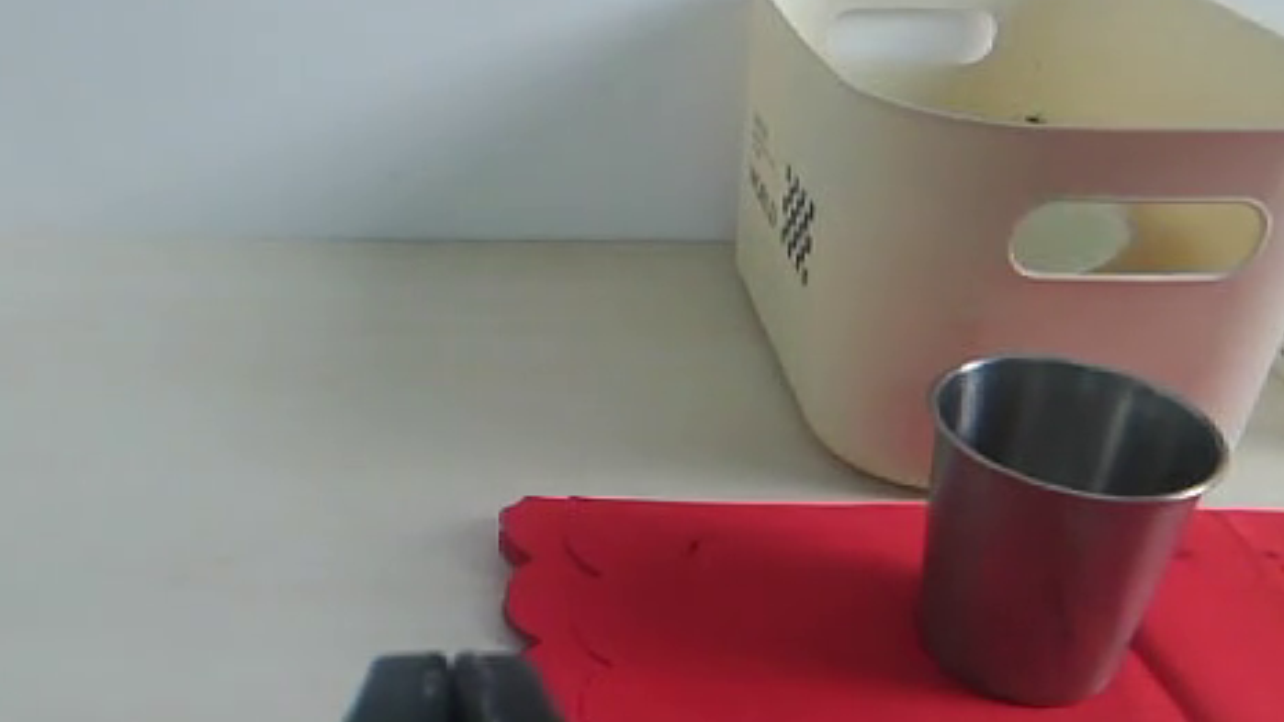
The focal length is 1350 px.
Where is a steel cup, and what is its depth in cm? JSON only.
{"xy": [1062, 522], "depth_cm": 34.5}
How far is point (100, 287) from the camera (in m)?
0.621
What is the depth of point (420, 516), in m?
0.464
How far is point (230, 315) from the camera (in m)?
0.599
